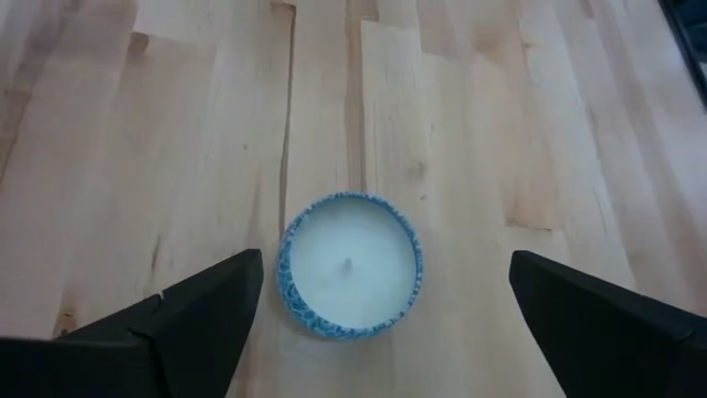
Question: Camera-to-point (390, 163) range?
(1) 9in (2) 30in (3) 16in (4) 55in
Answer: (1)

Question: What depth would a depth sensor at the camera report for point (173, 32)?
(1) 8in (2) 14in
Answer: (1)

Question: Between point (506, 229) and point (257, 238), what's closest to the camera?
(1) point (506, 229) (2) point (257, 238)
Answer: (2)

Question: Find the depth of point (161, 335). Round it.
Answer: 2in.

Question: Point (144, 287) or point (151, 101), farther from camera?
(1) point (144, 287) (2) point (151, 101)
Answer: (2)

Question: What is the true 3D distance from point (144, 287) to point (257, 238)?
(1) 1in (2) 2in
Answer: (2)

Question: How far is point (173, 32) away from point (151, 101)?
(1) 3in (2) 2in
Answer: (2)

Question: how far apart point (390, 163) and point (161, 335)
(1) 4in (2) 26in (3) 7in (4) 13in
Answer: (3)

